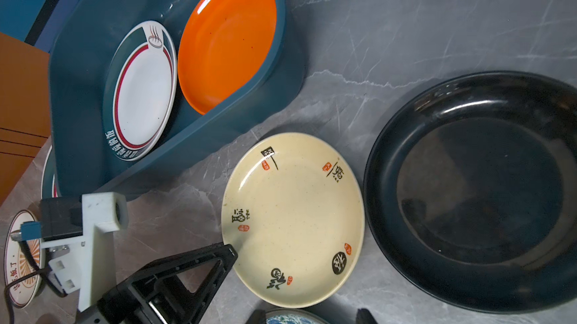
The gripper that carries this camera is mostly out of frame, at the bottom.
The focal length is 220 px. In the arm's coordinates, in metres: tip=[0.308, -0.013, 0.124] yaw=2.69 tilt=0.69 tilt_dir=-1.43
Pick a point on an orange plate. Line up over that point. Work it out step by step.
Orange plate: pixel (230, 29)
Where the gripper would land: (362, 264)
Offset right in the image ≈ -0.145 m
Offset up in the image ≈ 0.245 m
Image right, in the arm's axes = (cos(yaw), sin(yaw)) = (cos(2.69), sin(2.69)) = (-0.900, 0.436)
Image up, in the arm's axes = (-sin(yaw), cos(yaw)) = (-0.436, -0.900)
Move = offset right × image right + offset up × image up = -0.145 × (-0.900, 0.436) + 0.245 × (-0.436, -0.900) = (0.024, -0.284) m
New position = tip + move = (0.308, -0.013) + (0.024, -0.284) = (0.332, -0.297) m
Length of the move = √(0.024² + (-0.284)²) = 0.285 m
Lined up already (within 0.02 m)? 0.285 ≥ 0.02, so no
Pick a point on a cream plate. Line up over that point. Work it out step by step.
Cream plate: pixel (292, 217)
Where the gripper would land: (362, 264)
Offset right in the image ≈ -0.070 m
Offset up in the image ≈ 0.038 m
Image right, in the arm's axes = (cos(yaw), sin(yaw)) = (cos(2.69), sin(2.69)) = (-0.900, 0.436)
Image up, in the arm's axes = (-sin(yaw), cos(yaw)) = (-0.436, -0.900)
Move = offset right × image right + offset up × image up = -0.070 × (-0.900, 0.436) + 0.038 × (-0.436, -0.900) = (0.046, -0.065) m
New position = tip + move = (0.308, -0.013) + (0.046, -0.065) = (0.354, -0.078) m
Length of the move = √(0.046² + (-0.065)²) = 0.080 m
Lined up already (within 0.02 m)? 0.080 ≥ 0.02, so no
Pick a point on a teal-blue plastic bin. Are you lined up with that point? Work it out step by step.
Teal-blue plastic bin: pixel (90, 170)
Where the gripper would land: (362, 264)
Offset right in the image ≈ -0.370 m
Offset up in the image ≈ 0.102 m
Image right, in the arm's axes = (cos(yaw), sin(yaw)) = (cos(2.69), sin(2.69)) = (-0.900, 0.436)
Image up, in the arm's axes = (-sin(yaw), cos(yaw)) = (-0.436, -0.900)
Move = offset right × image right + offset up × image up = -0.370 × (-0.900, 0.436) + 0.102 × (-0.436, -0.900) = (0.289, -0.253) m
New position = tip + move = (0.308, -0.013) + (0.289, -0.253) = (0.597, -0.266) m
Length of the move = √(0.289² + (-0.253)²) = 0.384 m
Lined up (within 0.02 m)? 0.384 ≥ 0.02, so no
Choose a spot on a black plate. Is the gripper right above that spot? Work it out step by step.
Black plate: pixel (500, 176)
Where the gripper would land: (362, 264)
Offset right in the image ≈ 0.098 m
Offset up in the image ≈ 0.065 m
Image right, in the arm's axes = (cos(yaw), sin(yaw)) = (cos(2.69), sin(2.69)) = (-0.900, 0.436)
Image up, in the arm's axes = (-sin(yaw), cos(yaw)) = (-0.436, -0.900)
Move = offset right × image right + offset up × image up = 0.098 × (-0.900, 0.436) + 0.065 × (-0.436, -0.900) = (-0.117, -0.016) m
New position = tip + move = (0.308, -0.013) + (-0.117, -0.016) = (0.191, -0.029) m
Length of the move = √((-0.117)² + (-0.016)²) = 0.118 m
Lined up (within 0.02 m)? 0.118 ≥ 0.02, so no
